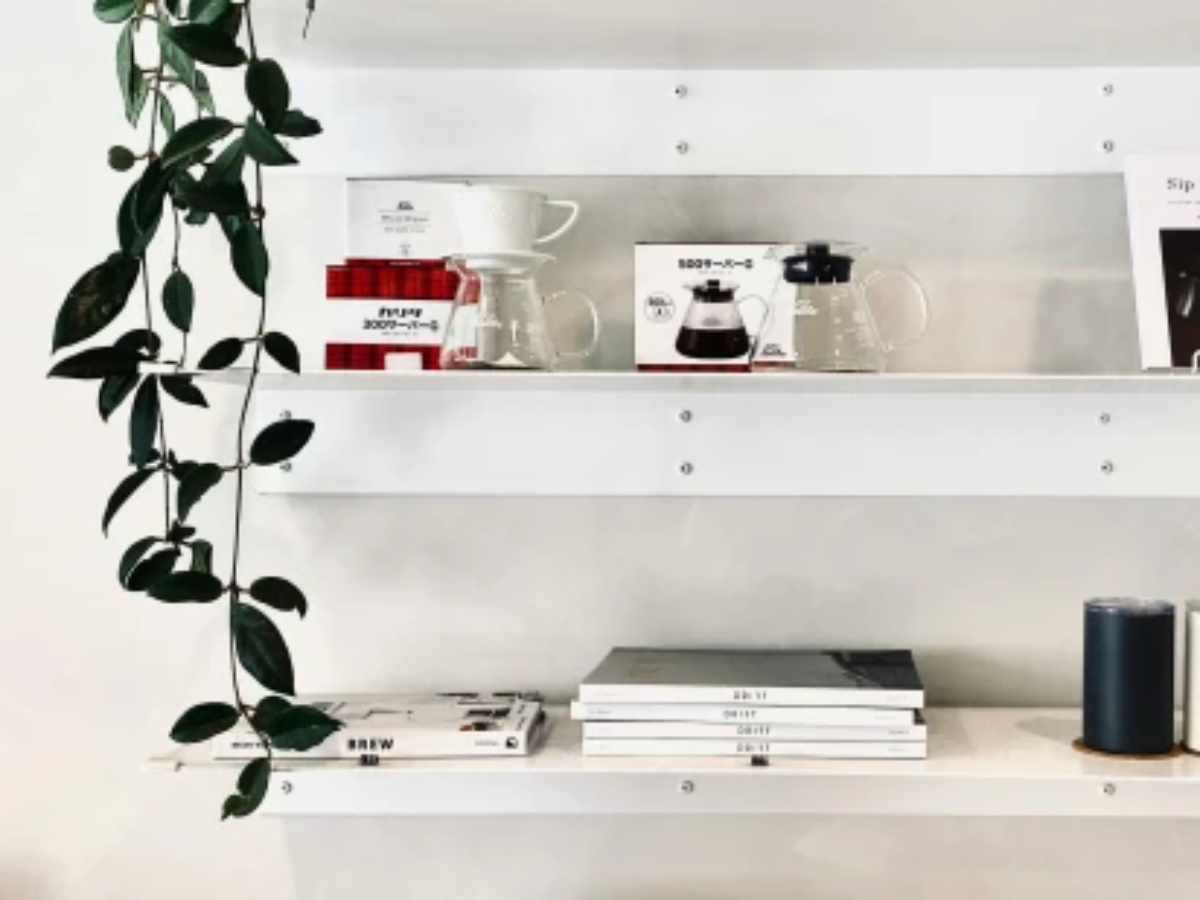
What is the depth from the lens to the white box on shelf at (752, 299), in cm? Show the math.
Edge pixels: (632, 301), (792, 301)
Actual span parallel to the image plane ≈ 14.1 cm
Span in pixels = 792 − 632 = 160 px
Focal length ≈ 1670 px
Depth = focal length × actual span / span in pixels = 1670 × 14.1 / 160 = 147.2 cm
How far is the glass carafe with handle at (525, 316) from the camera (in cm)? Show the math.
Edge pixels: (446, 324), (600, 323)
Actual span parallel to the image plane ≈ 13.1 cm
Span in pixels = √((600 − 446)² + (324 − 323)²) = 154 px
Depth = focal length × actual span / span in pixels = 1670 × 13.1 / 154 = 142.1 cm
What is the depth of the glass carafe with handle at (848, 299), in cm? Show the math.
Edge pixels: (764, 317), (928, 317)
Actual span parallel to the image plane ≈ 13.8 cm
Span in pixels = 928 − 764 = 164 px
Depth = focal length × actual span / span in pixels = 1670 × 13.8 / 164 = 140.5 cm
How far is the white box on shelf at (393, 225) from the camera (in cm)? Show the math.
Edge pixels: (345, 219), (452, 219)
Actual span parallel to the image plane ≈ 9.9 cm
Span in pixels = 452 − 345 = 107 px
Depth = focal length × actual span / span in pixels = 1670 × 9.9 / 107 = 154.5 cm
